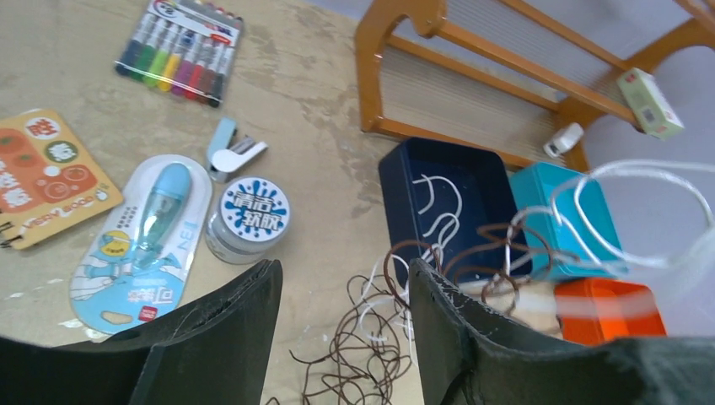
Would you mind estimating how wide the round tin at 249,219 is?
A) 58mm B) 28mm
A
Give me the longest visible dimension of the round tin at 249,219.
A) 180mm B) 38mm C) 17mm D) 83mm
D
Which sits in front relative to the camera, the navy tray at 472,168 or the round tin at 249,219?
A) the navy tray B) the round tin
B
